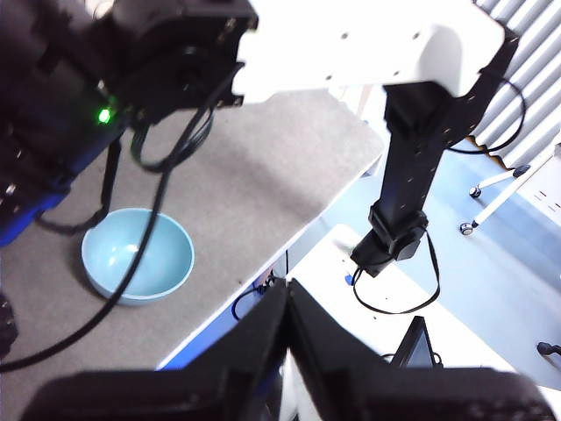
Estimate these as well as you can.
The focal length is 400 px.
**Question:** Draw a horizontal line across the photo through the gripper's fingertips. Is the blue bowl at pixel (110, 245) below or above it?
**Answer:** Above.

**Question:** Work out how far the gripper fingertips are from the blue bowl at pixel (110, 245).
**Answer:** 41.1 cm.

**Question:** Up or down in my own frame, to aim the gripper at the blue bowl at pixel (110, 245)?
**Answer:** Down.

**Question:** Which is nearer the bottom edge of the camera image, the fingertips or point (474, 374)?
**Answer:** Point (474, 374).

